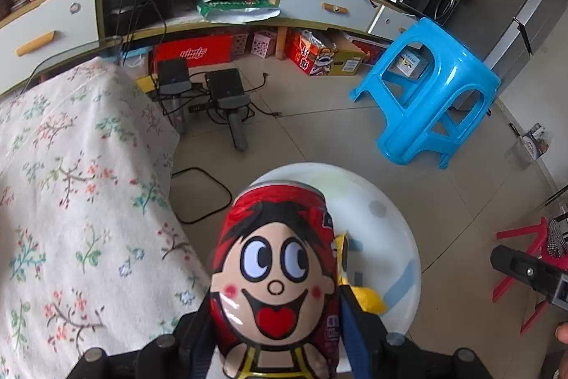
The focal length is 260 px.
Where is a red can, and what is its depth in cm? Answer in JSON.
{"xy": [273, 289], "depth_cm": 8.8}
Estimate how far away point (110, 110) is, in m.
0.20
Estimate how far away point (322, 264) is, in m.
0.10
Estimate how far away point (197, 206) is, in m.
0.54
